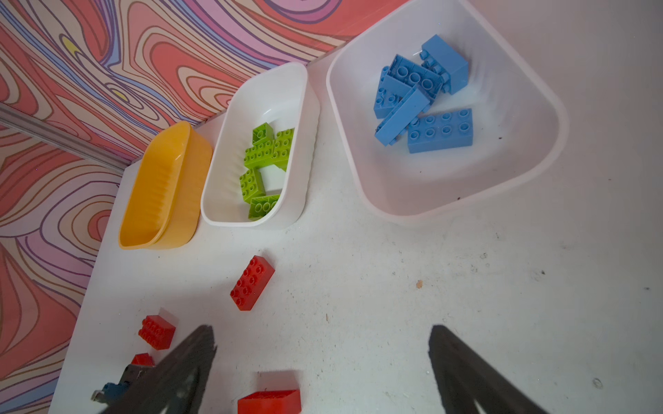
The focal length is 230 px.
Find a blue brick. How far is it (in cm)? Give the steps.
Pixel: (443, 131)
Opposite edges: (438, 115), (442, 148)
Span in the image = √((442 - 438)² + (148 - 115)²) = 33 px
Physical span ≈ 3.5 cm
Depth = focal length × physical span / span in the image = 230 × 3.5 / 33 = 24.4 cm
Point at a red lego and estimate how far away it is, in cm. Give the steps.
Pixel: (259, 272)
Opposite edges: (240, 277), (262, 290)
Span in the image = √((262 - 240)² + (290 - 277)²) = 26 px
Physical span ≈ 3.7 cm
Depth = focal length × physical span / span in the image = 230 × 3.7 / 26 = 32.7 cm
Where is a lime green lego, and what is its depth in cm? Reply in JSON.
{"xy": [263, 204], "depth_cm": 35.9}
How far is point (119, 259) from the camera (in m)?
0.561
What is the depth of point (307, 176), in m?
0.333
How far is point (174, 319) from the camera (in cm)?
39.8
